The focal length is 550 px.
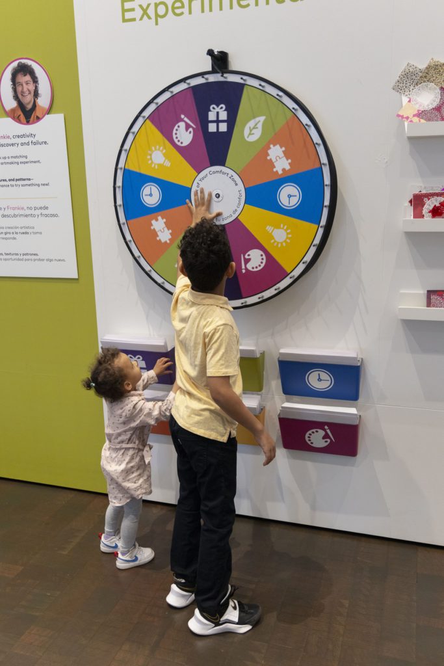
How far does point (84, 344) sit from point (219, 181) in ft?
3.12

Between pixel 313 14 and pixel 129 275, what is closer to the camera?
pixel 313 14

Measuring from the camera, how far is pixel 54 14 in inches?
84.7

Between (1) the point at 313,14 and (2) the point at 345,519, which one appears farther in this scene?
(2) the point at 345,519

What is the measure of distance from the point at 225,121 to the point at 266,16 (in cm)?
37

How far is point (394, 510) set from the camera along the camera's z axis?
7.04ft

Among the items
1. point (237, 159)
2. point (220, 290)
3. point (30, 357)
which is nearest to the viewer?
point (220, 290)

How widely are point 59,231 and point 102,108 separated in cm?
53

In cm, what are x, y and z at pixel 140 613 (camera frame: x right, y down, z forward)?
(-27, 94, 185)

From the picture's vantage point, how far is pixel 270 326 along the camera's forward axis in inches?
84.1

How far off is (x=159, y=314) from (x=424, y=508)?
1.28 meters

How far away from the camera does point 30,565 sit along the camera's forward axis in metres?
2.11

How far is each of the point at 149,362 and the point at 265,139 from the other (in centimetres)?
97

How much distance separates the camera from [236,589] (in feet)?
6.29

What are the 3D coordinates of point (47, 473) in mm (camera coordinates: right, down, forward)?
(-844, 679, 2680)

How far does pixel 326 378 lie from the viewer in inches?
80.8

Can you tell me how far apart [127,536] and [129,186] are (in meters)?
1.33

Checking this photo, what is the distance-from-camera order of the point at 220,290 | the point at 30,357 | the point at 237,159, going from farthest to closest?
1. the point at 30,357
2. the point at 237,159
3. the point at 220,290

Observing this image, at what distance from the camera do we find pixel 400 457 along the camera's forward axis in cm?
209

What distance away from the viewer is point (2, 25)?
2.24m

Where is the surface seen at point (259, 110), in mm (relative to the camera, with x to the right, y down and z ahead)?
(129, -773, 1920)

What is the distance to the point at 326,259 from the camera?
2006 mm
